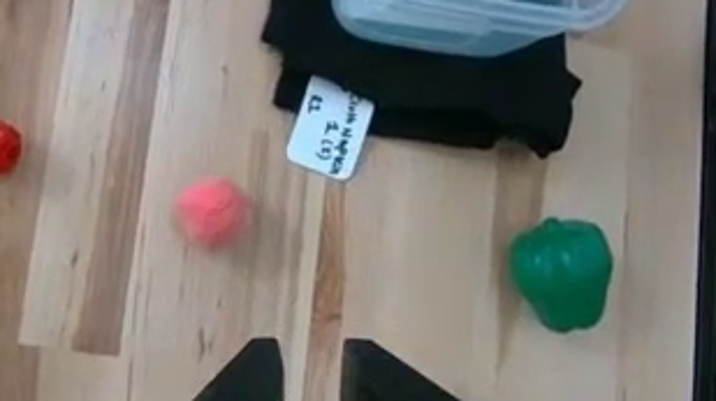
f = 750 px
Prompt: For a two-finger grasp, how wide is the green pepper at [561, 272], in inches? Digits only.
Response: 1.8

